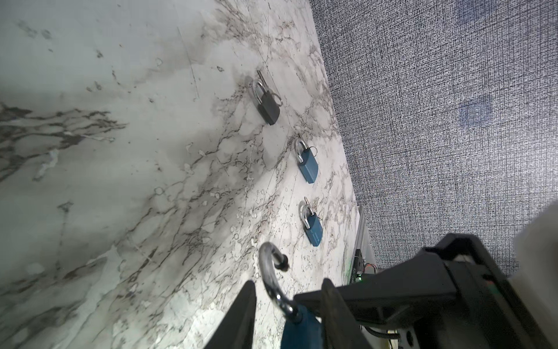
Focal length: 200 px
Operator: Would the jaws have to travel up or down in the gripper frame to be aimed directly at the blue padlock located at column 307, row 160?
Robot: down
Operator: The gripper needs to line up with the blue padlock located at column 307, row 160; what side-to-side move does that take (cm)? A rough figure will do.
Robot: 4 cm to the right
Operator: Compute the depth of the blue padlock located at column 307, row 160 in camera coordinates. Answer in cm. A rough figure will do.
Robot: 31 cm
